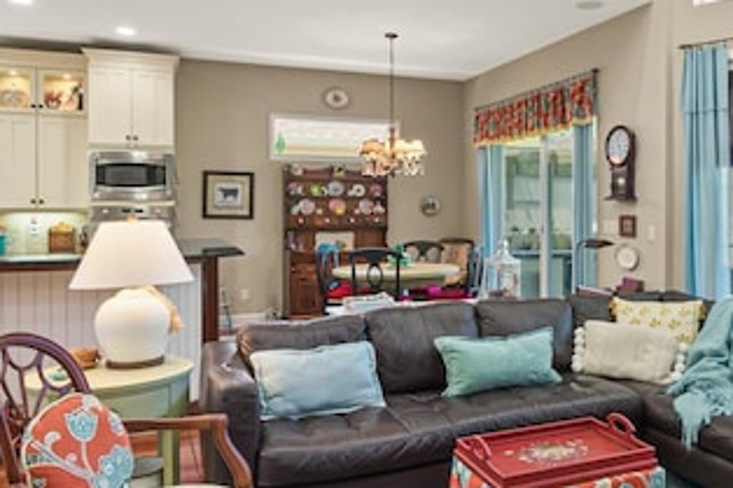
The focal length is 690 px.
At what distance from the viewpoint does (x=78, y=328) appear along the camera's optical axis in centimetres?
434

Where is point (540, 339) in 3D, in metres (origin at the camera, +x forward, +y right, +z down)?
(3.50, 0.91, 0.50)

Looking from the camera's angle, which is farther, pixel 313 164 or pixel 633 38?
pixel 313 164

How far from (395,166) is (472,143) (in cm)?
214

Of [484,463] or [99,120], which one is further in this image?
[99,120]

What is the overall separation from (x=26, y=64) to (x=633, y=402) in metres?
6.49

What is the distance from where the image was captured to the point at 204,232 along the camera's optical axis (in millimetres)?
8077

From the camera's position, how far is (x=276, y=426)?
2.97 metres

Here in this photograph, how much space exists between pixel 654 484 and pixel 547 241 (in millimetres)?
4928

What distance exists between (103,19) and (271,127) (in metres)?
2.19

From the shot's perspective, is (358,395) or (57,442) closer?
(57,442)

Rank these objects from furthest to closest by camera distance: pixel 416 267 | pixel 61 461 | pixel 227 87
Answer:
pixel 227 87
pixel 416 267
pixel 61 461

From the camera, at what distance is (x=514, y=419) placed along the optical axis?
302 centimetres

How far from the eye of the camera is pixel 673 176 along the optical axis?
5007mm

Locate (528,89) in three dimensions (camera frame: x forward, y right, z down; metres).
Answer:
(7.04, 1.72, -1.62)

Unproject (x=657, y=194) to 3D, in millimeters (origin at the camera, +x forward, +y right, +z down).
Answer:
(5152, 2305, -389)

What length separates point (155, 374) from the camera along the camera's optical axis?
117 inches

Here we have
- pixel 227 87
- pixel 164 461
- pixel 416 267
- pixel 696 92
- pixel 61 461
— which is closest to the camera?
pixel 61 461

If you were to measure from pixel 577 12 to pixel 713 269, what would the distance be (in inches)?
93.1

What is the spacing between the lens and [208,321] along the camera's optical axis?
459cm

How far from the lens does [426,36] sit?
6495 mm

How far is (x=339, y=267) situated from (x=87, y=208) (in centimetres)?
250

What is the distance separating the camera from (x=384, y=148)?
647cm
